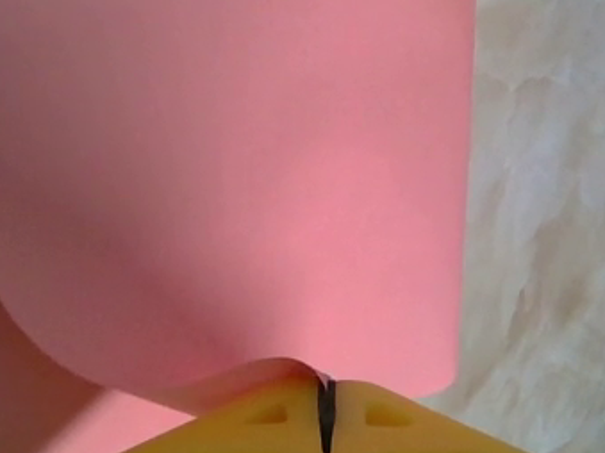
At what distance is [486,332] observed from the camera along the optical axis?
0.624ft

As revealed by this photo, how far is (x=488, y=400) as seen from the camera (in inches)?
8.09

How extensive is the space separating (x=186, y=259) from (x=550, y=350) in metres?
0.17

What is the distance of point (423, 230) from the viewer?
0.489 feet

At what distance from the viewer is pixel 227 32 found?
0.312ft

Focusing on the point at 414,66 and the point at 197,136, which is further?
the point at 414,66

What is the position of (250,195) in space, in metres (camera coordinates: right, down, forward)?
(-0.008, -0.005, 0.108)

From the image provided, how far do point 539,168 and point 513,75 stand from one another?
1.41 inches

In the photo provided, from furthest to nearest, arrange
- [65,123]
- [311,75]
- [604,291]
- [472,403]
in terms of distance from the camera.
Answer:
[604,291] → [472,403] → [311,75] → [65,123]

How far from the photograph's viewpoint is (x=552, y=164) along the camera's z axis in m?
0.19

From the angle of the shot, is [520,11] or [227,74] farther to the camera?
[520,11]

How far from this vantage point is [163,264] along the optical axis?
3.92 inches

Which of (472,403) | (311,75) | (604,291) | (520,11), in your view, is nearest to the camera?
(311,75)

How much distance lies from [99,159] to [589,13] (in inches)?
5.72

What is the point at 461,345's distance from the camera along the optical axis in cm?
18.1

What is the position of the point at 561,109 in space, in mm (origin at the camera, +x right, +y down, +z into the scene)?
(69, -31, 183)

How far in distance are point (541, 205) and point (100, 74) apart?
0.468 ft

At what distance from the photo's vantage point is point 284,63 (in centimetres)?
10.5

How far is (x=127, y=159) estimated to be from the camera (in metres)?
0.09

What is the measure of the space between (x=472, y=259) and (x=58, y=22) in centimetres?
12.0

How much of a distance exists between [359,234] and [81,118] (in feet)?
0.20

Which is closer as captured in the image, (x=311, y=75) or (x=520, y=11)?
(x=311, y=75)

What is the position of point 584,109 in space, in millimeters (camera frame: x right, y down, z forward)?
(81, -33, 196)
